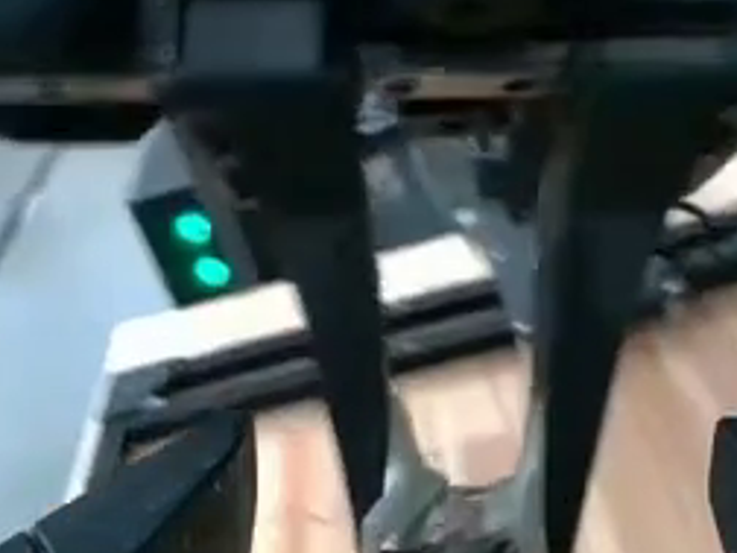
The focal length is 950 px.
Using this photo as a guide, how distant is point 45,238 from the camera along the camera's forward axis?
350.6cm

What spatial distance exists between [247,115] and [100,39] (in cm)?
2.9

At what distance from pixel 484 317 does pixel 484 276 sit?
0.056 meters

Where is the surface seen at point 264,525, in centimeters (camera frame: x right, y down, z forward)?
(-6.7, 16.1, 61.1)

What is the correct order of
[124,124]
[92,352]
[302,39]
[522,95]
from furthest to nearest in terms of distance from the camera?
[92,352] > [124,124] > [522,95] > [302,39]

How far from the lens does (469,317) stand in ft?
2.377

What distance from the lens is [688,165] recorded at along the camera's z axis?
0.466 feet

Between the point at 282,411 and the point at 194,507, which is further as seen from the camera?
the point at 282,411

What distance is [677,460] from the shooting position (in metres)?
0.556

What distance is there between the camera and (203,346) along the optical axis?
2.593ft

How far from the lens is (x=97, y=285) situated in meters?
3.046

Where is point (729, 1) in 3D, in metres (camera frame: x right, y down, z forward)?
(0.058, -0.044, 0.150)

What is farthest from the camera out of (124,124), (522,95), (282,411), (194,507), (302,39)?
(282,411)

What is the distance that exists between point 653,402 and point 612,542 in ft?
0.390

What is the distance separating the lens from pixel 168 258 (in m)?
2.199

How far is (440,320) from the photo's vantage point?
2.421 feet

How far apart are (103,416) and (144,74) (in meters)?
0.616

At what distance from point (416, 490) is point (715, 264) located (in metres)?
0.597

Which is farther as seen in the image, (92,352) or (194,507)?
(92,352)

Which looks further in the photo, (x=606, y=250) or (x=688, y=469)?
(x=688, y=469)

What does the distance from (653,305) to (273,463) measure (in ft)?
0.957

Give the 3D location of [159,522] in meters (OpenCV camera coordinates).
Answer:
(-0.017, 0.020, 0.077)

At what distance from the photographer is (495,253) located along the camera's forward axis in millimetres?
768
